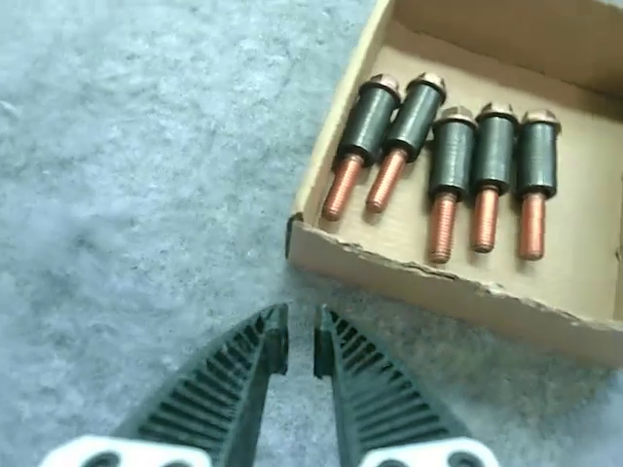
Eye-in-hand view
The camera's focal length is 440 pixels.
Q1. Between the spot at pixel column 287, row 163 and the spot at pixel column 227, row 412, which is at greater depth? Reply in plain English.
A1. Between the spot at pixel column 287, row 163 and the spot at pixel column 227, row 412, the greater distance from the camera belongs to the spot at pixel column 287, row 163.

Q2. Between the spot at pixel column 351, row 337 and the spot at pixel column 242, row 393, which is at greater depth? Reply in plain English.
A2. Between the spot at pixel column 351, row 337 and the spot at pixel column 242, row 393, the greater distance from the camera belongs to the spot at pixel column 351, row 337.

Q3. Between the spot at pixel column 196, row 31 and the spot at pixel column 348, row 305, which is at greater depth? Reply in plain English.
A3. Between the spot at pixel column 196, row 31 and the spot at pixel column 348, row 305, the greater distance from the camera belongs to the spot at pixel column 196, row 31.

